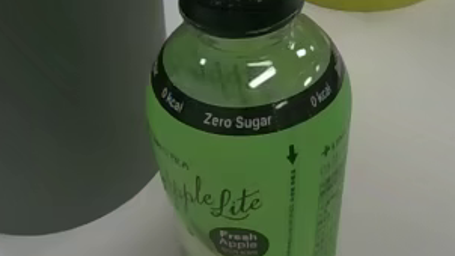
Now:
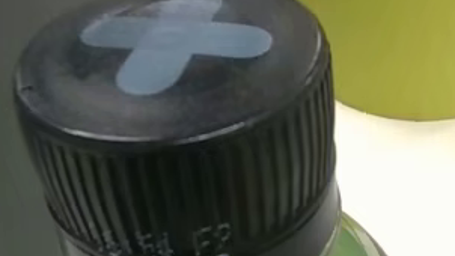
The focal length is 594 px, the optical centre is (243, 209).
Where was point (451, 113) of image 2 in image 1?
[393, 4]
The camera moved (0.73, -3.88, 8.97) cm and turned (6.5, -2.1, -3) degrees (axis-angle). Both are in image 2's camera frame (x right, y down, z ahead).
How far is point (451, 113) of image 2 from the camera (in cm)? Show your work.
In image 1: (393, 4)
Lens distortion: small
With the camera's turn undone = (393, 4) rotated by (-6.5, 2.1, 3) degrees = (420, 84)
Parallax in x = 420 - 451 = -31 px
Pixels from centre = 420 - 243 = 177 px
Depth = (focal length * move right - pixels from centre * move ahead) / parallax = (594 * 0.73 - 177 * 8.97) / (-31) = (433.62 - 1587.69) / (-31) = -1154.07 / (-31) = 37.2 cm
